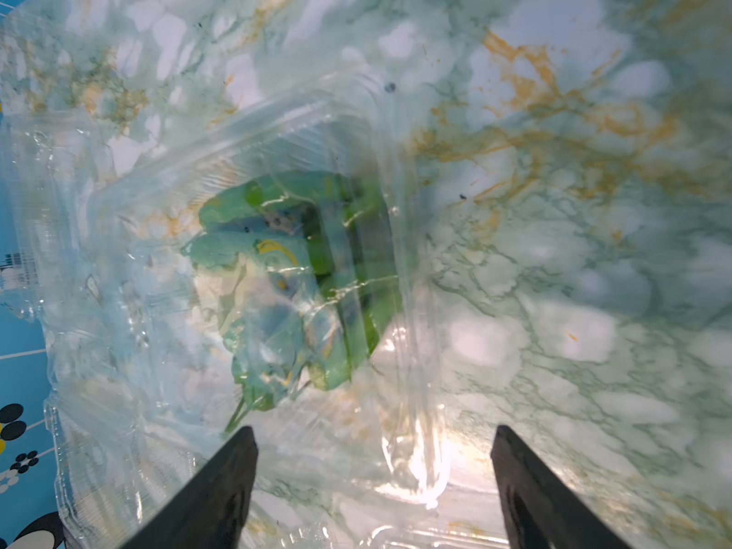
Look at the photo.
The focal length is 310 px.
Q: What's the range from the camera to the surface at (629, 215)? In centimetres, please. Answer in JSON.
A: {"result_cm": 10.6}
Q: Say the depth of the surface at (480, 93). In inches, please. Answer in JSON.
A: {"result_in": 4.8}
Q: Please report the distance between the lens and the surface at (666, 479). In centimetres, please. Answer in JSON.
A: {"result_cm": 11.3}
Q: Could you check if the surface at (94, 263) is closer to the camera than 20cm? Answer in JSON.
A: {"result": false}
